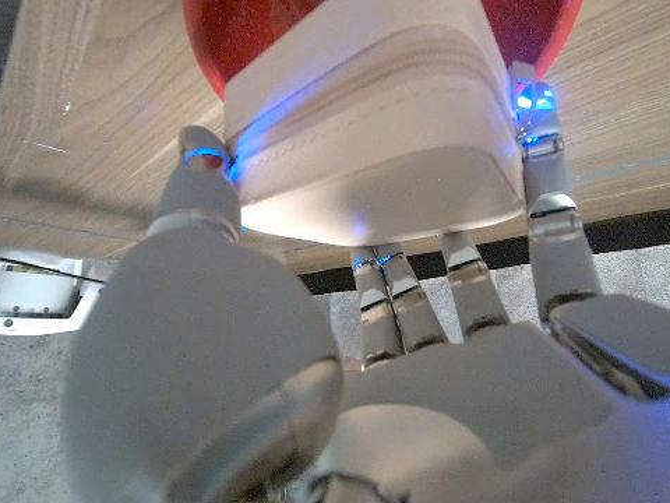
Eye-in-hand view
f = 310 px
| greater camera distance (the surface at (151,112), the red bowl at (531,21)) | the surface at (151,112) |
| depth to the surface at (69,113) | 27 cm |
| point-to-point distance the surface at (69,113)–the red bowl at (531,21) | 33 cm |
